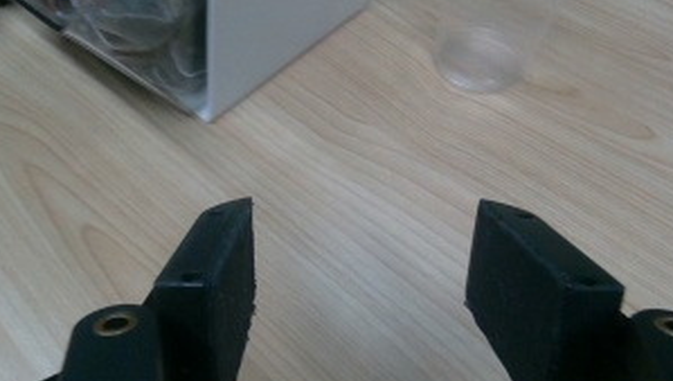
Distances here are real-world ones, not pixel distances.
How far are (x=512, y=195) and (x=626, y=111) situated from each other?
0.089m

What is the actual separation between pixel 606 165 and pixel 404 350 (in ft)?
0.450

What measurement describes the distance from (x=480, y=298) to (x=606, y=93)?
21.6cm

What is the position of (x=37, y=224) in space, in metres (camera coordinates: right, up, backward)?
(-0.130, -0.015, -0.205)

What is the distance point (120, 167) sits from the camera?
0.225 meters

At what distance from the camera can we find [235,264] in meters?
0.083

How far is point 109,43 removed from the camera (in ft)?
0.660

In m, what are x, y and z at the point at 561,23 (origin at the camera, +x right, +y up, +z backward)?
(0.133, 0.098, -0.300)

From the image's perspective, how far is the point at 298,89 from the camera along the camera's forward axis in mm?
260

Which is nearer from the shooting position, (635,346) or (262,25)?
(635,346)

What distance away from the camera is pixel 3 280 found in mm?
189

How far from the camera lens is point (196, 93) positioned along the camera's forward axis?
0.232 meters

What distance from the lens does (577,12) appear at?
0.308m

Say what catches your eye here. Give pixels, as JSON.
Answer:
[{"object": "clear plastic cup", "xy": [491, 23]}]

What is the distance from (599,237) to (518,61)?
0.093 m

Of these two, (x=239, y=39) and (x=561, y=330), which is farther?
(x=239, y=39)

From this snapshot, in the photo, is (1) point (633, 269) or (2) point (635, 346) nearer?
(2) point (635, 346)

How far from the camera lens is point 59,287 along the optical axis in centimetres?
18.8
